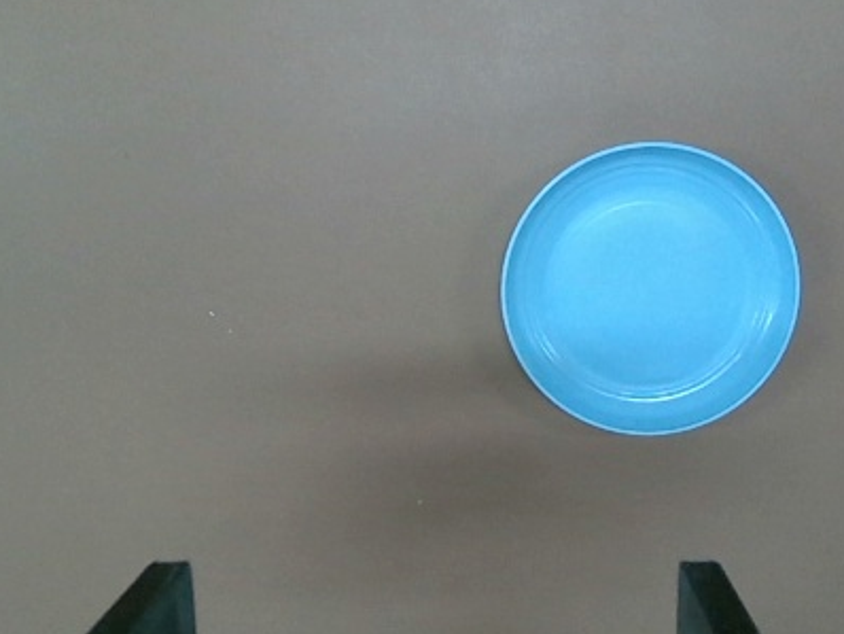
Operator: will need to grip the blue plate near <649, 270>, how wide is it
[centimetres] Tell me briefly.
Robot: Side to side, the width of the blue plate near <649, 270> is about 19.6 cm.
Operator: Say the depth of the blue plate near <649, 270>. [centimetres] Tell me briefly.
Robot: Along the camera's viewing axis, the blue plate near <649, 270> is 56.3 cm out.
